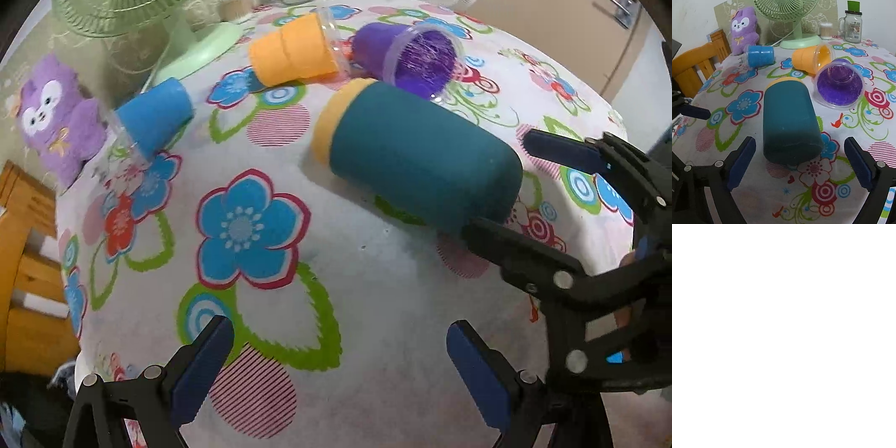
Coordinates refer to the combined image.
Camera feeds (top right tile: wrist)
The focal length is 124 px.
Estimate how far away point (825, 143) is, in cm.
15.7
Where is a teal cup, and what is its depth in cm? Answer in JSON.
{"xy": [790, 122], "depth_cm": 11.8}
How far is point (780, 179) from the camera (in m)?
0.127
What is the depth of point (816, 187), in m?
0.116
